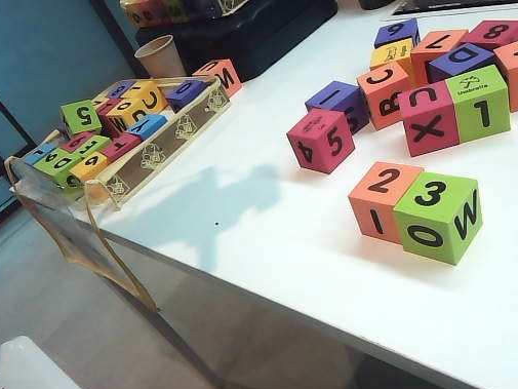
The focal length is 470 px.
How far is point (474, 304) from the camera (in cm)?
35.3
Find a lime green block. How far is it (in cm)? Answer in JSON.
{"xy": [437, 212], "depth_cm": 36.3}
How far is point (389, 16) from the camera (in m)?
0.79
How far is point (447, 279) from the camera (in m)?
0.38
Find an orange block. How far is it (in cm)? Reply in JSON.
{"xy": [387, 182], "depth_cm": 41.0}
